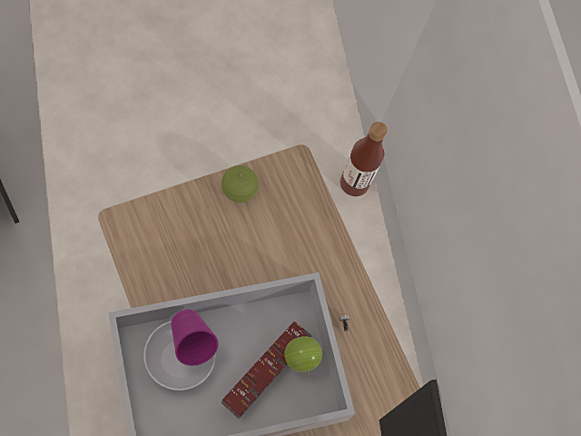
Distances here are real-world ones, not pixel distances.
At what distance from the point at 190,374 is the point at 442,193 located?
1018mm

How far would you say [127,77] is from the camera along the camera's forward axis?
5.902 ft

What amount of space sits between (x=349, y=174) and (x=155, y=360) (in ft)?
1.640

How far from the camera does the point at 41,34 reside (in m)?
1.813

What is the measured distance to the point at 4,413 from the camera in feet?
7.896

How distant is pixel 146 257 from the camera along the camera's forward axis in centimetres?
166.2

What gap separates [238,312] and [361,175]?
1.127 feet

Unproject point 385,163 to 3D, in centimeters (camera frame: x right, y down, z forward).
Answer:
(30.2, -17.2, 282.5)

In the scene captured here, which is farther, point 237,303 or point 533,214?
point 533,214

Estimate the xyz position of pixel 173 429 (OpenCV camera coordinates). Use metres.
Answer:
(-0.204, 0.368, 1.549)

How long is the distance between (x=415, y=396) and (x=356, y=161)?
52.7cm

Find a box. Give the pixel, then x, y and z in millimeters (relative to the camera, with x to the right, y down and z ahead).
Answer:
(261,372), at (-50, 273, 1566)

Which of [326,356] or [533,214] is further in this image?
[533,214]

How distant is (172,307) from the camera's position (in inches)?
61.46

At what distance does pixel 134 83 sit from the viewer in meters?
1.796

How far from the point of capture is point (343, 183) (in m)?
1.741

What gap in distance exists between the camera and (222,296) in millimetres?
1573

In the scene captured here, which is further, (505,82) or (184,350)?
(505,82)
